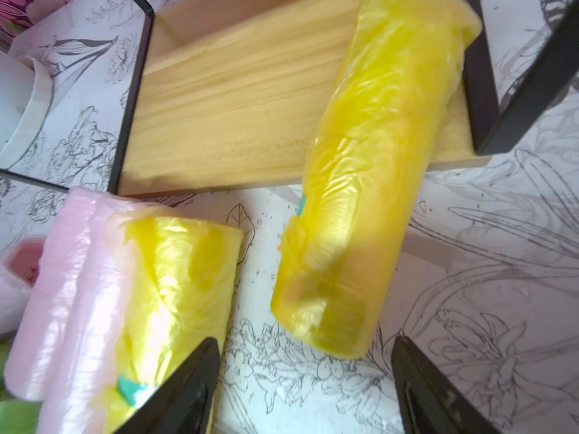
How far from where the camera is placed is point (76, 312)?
16.5 cm

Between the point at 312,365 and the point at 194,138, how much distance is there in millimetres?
176

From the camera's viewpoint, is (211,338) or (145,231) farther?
(145,231)

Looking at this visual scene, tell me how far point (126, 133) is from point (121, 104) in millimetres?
70

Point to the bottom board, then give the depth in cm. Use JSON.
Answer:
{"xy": [226, 113], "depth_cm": 19.3}

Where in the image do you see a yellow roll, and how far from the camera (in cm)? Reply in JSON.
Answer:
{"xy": [370, 180], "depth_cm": 9.6}

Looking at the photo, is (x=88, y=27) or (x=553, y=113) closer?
(x=553, y=113)

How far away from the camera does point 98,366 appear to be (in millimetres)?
155

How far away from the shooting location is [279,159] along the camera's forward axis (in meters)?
0.164

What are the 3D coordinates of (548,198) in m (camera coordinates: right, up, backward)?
(0.123, 0.008, -0.107)

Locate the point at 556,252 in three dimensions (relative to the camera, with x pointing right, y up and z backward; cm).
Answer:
(12.0, -1.5, -10.3)

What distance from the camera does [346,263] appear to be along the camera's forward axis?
101mm

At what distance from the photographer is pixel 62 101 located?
1.137 feet

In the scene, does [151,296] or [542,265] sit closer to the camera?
[542,265]

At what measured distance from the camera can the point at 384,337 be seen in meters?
0.125

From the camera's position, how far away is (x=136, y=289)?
13.9 centimetres

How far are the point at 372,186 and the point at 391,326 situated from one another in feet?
0.240

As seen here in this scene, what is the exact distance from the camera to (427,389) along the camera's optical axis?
0.231 ft

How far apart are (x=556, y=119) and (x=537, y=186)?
34 millimetres
